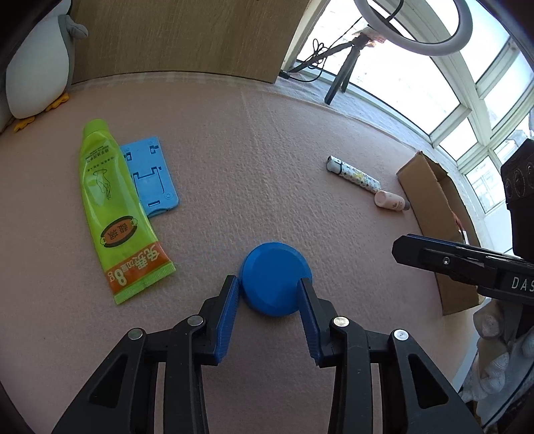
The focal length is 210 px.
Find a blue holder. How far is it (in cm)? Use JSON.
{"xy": [143, 156], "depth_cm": 14.0}
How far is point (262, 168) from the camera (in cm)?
18.9
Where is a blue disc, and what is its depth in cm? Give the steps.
Position in the image: (273, 268)
Endpoints: (259, 311), (288, 245)
Span in pixels = √((288 - 259)² + (311 - 245)²) = 72 px
Real span ≈ 4.8 cm
Distance from the camera = focal length × real span / span in pixels = 210 × 4.8 / 72 = 14.0 cm
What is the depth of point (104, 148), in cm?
11.5
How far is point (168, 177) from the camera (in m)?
0.143
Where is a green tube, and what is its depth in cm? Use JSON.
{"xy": [134, 261], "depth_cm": 10.6}
